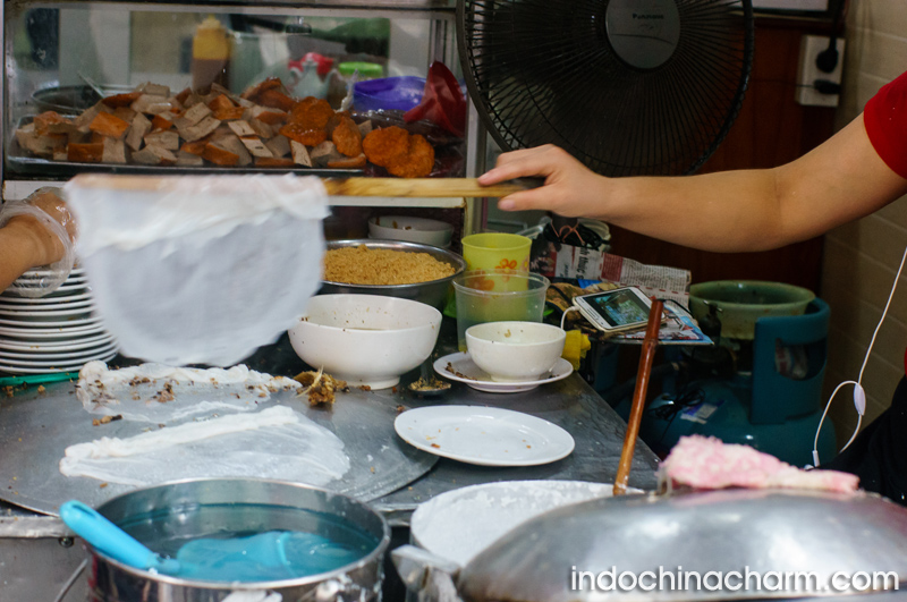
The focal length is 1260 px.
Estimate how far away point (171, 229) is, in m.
1.23
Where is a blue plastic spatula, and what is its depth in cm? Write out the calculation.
Location: (217, 551)
Edge pixels: (60, 517), (355, 560)
Span in the image = √((355 − 60)² + (560 − 517)²) = 298 px
Actual span ≈ 25.0 cm
Distance from the camera = focal length × actual span ÷ span in the image = 1260 × 25.0 ÷ 298 = 105.7 cm
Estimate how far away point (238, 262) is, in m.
1.27
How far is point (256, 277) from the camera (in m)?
1.28
